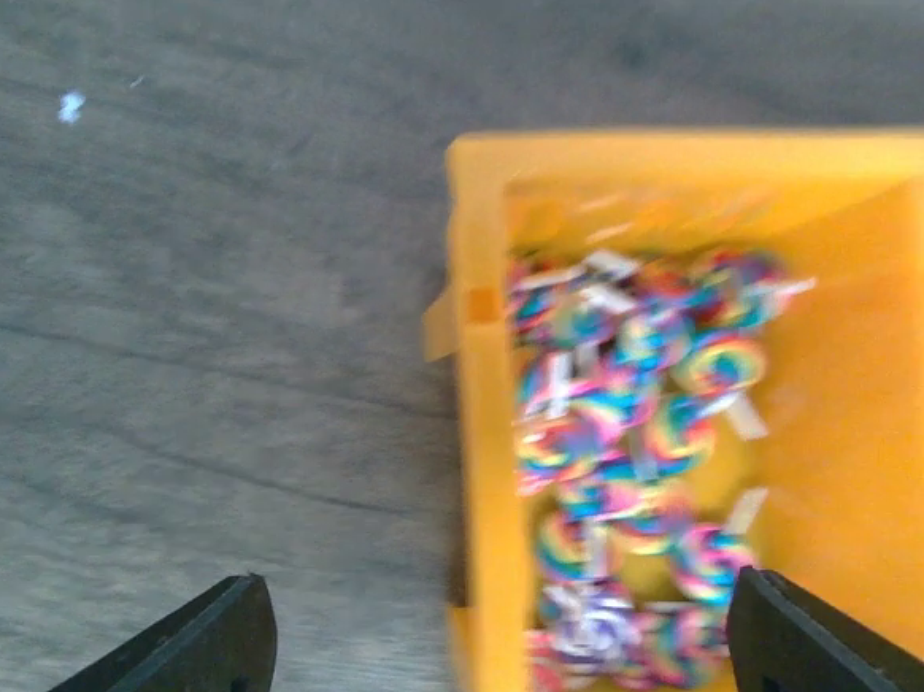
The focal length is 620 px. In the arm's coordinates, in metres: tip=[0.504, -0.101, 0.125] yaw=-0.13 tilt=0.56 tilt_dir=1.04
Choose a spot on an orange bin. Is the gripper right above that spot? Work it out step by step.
Orange bin: pixel (878, 397)
Spot straight below the gripper: (471, 573)
Offset right in the picture ≈ 0.110 m
Offset up in the picture ≈ 0.035 m
Picture right, in the arm's axes = (cos(yaw), sin(yaw)) = (cos(-0.13), sin(-0.13)) = (0.992, -0.130)
Picture up, in the arm's axes = (-sin(yaw), cos(yaw)) = (0.130, 0.992)
Move = offset right × picture right + offset up × picture up = 0.110 × (0.992, -0.130) + 0.035 × (0.130, 0.992) = (0.114, 0.020) m
Goal = tip + move = (0.504, -0.101) + (0.114, 0.020) = (0.618, -0.081) m
Distance to move = √(0.114² + 0.020²) = 0.116 m
Lined up (within 0.02 m)? 0.116 ≥ 0.02, so no
